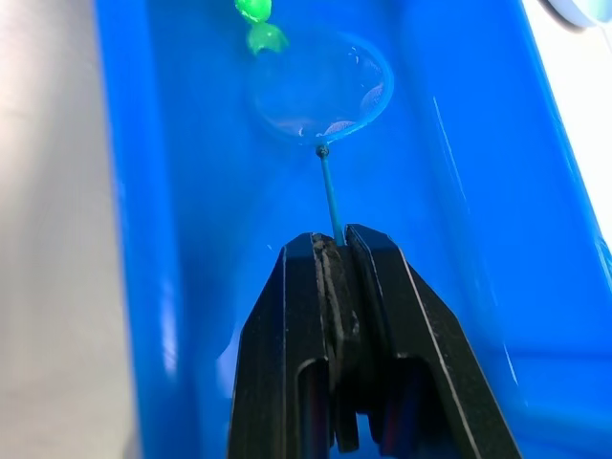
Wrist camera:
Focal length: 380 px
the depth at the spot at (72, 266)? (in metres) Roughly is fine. Estimated at 0.13 m.
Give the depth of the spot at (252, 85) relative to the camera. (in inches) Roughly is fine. The spot at (252, 85) sits about 7 in away.
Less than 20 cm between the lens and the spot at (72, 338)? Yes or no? yes
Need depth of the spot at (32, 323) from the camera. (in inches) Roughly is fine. About 5 in.
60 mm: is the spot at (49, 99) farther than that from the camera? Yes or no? yes
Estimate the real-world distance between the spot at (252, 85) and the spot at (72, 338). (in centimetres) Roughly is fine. About 12 cm.
